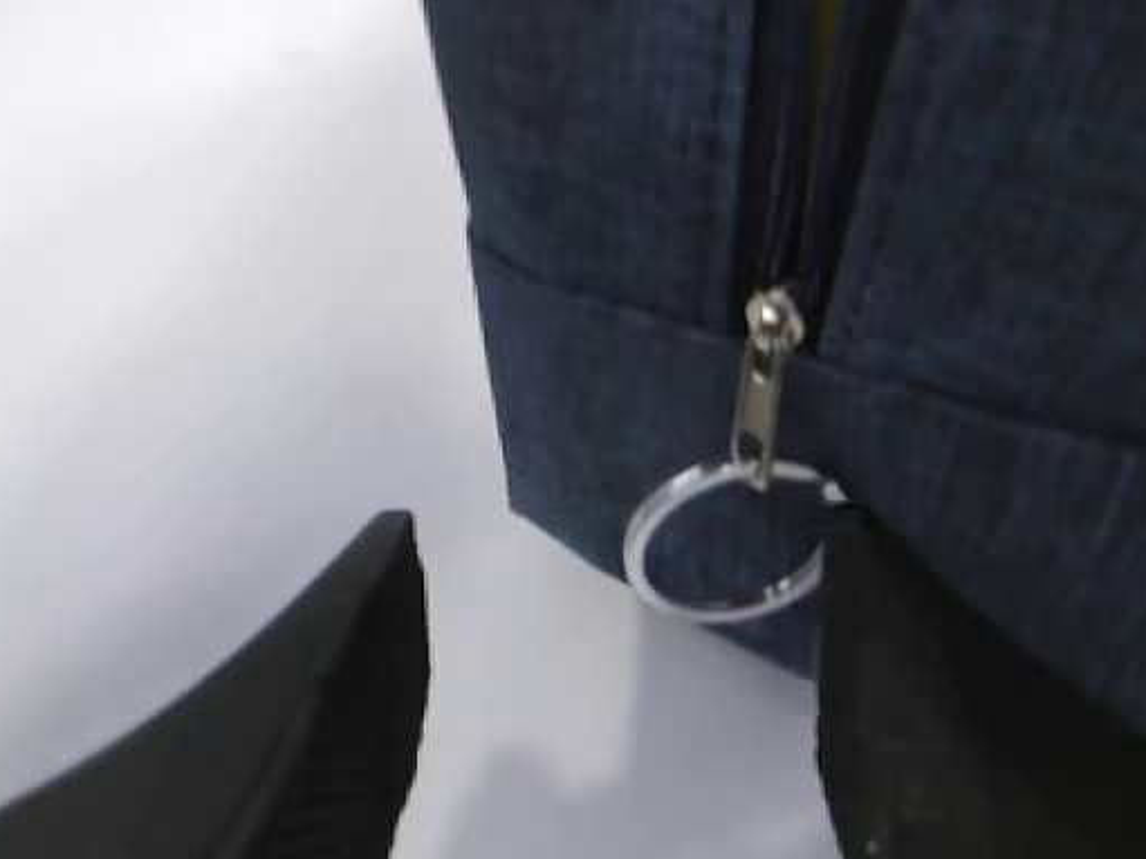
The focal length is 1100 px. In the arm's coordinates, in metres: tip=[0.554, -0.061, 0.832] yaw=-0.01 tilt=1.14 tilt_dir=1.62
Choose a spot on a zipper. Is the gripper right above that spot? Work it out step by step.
Zipper: pixel (799, 102)
Spot straight below the gripper: (666, 809)
Offset right in the image ≈ 0.024 m
Offset up in the image ≈ 0.028 m
Image right, in the arm's axes = (cos(yaw), sin(yaw)) = (cos(-0.01), sin(-0.01)) = (1.000, -0.010)
Image up, in the arm's axes = (-sin(yaw), cos(yaw)) = (0.010, 1.000)
Move = offset right × image right + offset up × image up = 0.024 × (1.000, -0.010) + 0.028 × (0.010, 1.000) = (0.024, 0.028) m
Target = tip + move = (0.554, -0.061) + (0.024, 0.028) = (0.578, -0.033) m
Distance to move = √(0.024² + 0.028²) = 0.037 m
Lined up (within 0.02 m)? 0.037 ≥ 0.02, so no
